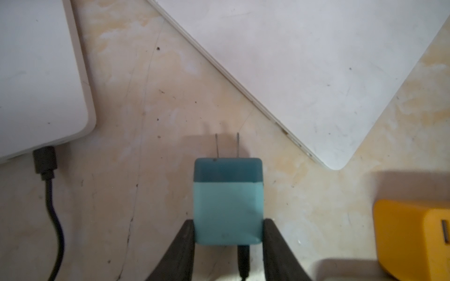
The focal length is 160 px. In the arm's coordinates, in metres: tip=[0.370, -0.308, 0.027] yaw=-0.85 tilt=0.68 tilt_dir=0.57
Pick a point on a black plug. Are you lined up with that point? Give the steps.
Black plug: at (45, 159)
Where the gripper would land if lowered straight down: (226, 228)
Offset right in the image ≈ -0.114 m
Offset up in the image ≈ 0.039 m
Image right, in the arm's axes = (cos(yaw), sin(yaw)) = (cos(-0.85), sin(-0.85)) = (0.660, -0.751)
Image up, in the arm's axes = (-sin(yaw), cos(yaw)) = (0.751, 0.660)
Move = offset right · image right + offset up · image up = -0.114 · (0.660, -0.751) + 0.039 · (0.751, 0.660) = (-0.046, 0.111) m
New position = tip + move = (0.370, -0.308) + (-0.046, 0.111) = (0.324, -0.197) m
Length of the move = √((-0.046)² + 0.111²) = 0.120 m
Lined up (within 0.02 m)? 0.120 ≥ 0.02, so no
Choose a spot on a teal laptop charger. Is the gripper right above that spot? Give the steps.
Teal laptop charger: at (228, 202)
Where the gripper would land if lowered straight down: (226, 228)
Offset right in the image ≈ 0.000 m
Offset up in the image ≈ 0.015 m
Image right, in the arm's axes = (cos(yaw), sin(yaw)) = (cos(-0.85), sin(-0.85)) = (0.660, -0.751)
Image up, in the arm's axes = (-sin(yaw), cos(yaw)) = (0.751, 0.660)
Move = offset right · image right + offset up · image up = 0.000 · (0.660, -0.751) + 0.015 · (0.751, 0.660) = (0.011, 0.010) m
New position = tip + move = (0.370, -0.308) + (0.011, 0.010) = (0.381, -0.298) m
Length of the move = √(0.011² + 0.010²) = 0.015 m
Lined up (within 0.02 m)? 0.015 < 0.02, so yes
